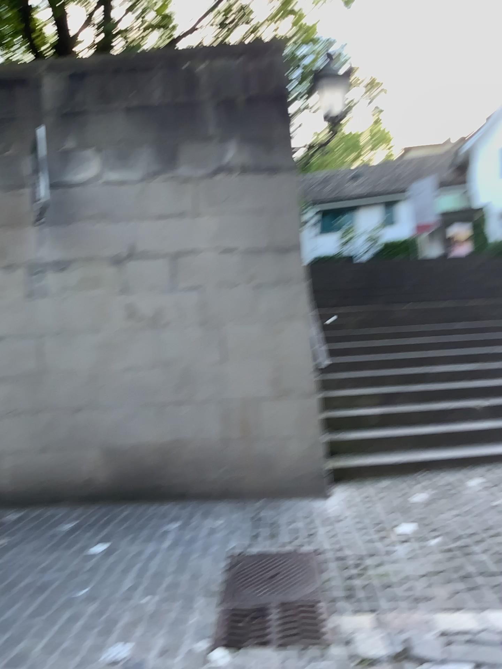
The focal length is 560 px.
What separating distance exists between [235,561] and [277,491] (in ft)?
3.52

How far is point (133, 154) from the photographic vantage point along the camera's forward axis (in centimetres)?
430

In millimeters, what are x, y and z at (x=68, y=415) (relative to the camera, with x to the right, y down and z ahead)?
(-1389, 675, 4238)

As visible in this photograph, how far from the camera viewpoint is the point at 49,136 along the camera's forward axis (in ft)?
14.2

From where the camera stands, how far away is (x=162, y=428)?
4.21 metres

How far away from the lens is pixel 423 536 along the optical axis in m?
3.35

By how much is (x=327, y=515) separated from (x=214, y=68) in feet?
11.2

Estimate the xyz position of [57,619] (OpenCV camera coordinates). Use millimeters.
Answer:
(-903, 1371, 2605)

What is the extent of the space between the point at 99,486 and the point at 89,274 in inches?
63.6

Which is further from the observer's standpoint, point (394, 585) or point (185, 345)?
point (185, 345)

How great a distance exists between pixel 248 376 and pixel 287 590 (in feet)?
5.60

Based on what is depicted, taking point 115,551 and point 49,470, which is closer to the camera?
point 115,551

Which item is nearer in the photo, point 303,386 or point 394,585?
point 394,585

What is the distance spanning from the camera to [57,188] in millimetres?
4316

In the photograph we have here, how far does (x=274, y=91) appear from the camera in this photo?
14.0 feet

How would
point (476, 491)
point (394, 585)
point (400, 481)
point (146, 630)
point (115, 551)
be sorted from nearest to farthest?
1. point (146, 630)
2. point (394, 585)
3. point (115, 551)
4. point (476, 491)
5. point (400, 481)

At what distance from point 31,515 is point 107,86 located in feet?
10.8

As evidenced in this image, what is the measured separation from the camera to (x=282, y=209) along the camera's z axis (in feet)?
13.9

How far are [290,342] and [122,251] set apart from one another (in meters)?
1.46

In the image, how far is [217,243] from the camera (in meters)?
4.24

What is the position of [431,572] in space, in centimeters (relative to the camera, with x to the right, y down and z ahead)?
(95, 128, 289)

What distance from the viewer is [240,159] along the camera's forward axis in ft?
14.0

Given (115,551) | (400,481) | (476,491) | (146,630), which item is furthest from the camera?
(400,481)
